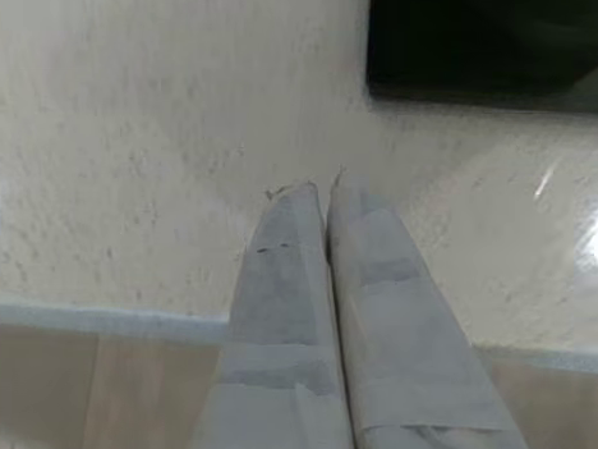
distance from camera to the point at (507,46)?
Around 0.378m.
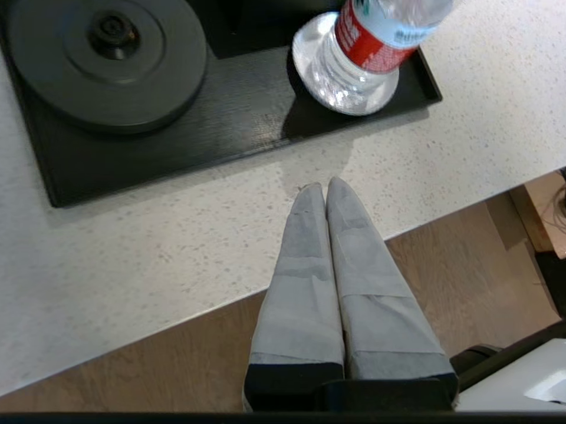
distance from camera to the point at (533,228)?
Around 1.321m.
